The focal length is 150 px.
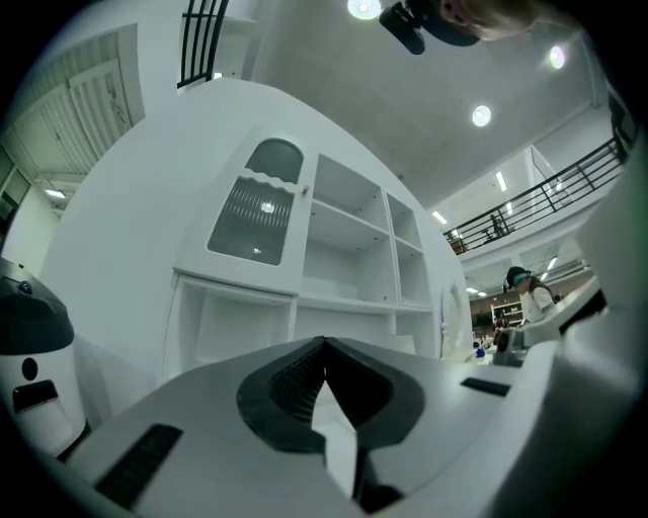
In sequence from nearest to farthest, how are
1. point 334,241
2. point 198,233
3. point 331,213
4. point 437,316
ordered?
point 198,233, point 331,213, point 334,241, point 437,316

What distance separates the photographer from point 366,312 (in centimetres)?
66.4

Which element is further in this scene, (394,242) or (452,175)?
(452,175)

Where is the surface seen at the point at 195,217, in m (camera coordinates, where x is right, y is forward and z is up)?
(-0.307, 0.299, 0.106)

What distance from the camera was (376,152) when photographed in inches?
162.20

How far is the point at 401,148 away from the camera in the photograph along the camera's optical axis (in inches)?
148.15

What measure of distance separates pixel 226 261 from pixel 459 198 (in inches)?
261.62

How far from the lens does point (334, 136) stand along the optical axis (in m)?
1.353

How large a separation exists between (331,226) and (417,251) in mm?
500

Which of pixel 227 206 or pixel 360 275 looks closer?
pixel 227 206

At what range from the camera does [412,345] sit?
0.597m

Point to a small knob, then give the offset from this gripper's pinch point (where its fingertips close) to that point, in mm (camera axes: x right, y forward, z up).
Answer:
(304,190), offset (-70, 352, 278)

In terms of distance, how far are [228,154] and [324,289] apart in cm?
90.6

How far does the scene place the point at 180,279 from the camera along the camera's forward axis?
0.848ft

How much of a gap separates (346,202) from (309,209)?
0.517 meters

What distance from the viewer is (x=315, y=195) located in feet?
2.762

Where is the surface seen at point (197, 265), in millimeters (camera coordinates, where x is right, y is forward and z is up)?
(-271, 277, -10)

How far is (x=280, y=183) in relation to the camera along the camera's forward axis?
448 mm
